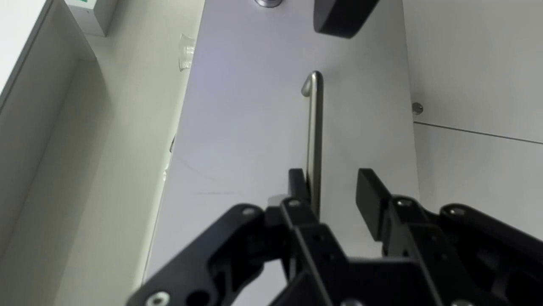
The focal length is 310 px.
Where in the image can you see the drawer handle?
(315, 136)

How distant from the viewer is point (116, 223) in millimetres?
959

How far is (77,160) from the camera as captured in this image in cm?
100.9

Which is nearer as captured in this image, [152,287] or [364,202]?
[152,287]

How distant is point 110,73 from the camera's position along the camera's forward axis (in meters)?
1.155

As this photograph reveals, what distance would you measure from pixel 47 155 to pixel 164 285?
1156mm

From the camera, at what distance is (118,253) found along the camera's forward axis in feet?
3.052

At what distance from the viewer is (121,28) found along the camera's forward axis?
1.248 m

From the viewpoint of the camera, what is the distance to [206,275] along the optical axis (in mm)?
87

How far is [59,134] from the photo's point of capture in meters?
1.032

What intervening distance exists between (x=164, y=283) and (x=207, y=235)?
0.075ft

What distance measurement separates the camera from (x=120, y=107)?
1104 millimetres

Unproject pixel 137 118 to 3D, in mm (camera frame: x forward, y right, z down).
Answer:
(1098, -482, -123)

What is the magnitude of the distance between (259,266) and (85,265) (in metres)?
0.997

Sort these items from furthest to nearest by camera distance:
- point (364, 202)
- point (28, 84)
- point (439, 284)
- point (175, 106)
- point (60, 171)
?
point (175, 106) > point (60, 171) > point (28, 84) > point (364, 202) > point (439, 284)

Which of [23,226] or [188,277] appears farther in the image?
[23,226]

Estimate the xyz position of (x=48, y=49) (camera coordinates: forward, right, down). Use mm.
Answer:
(914, -661, -304)

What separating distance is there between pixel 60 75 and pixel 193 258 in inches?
46.02
